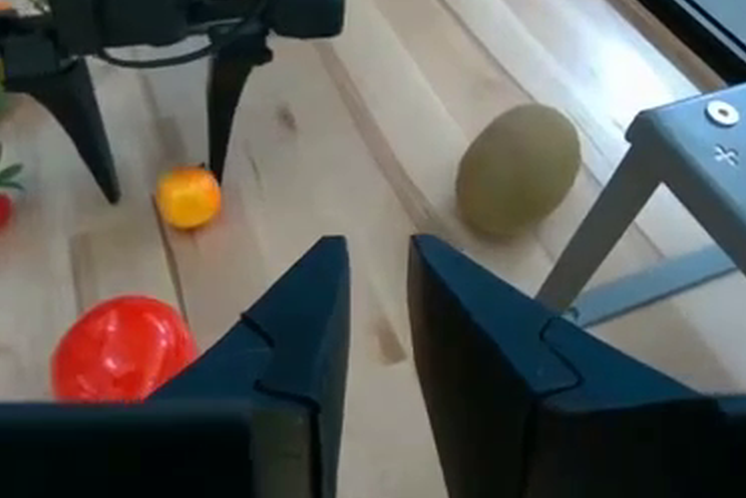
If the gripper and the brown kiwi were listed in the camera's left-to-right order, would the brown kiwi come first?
No

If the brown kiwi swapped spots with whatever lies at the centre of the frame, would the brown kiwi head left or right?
Left

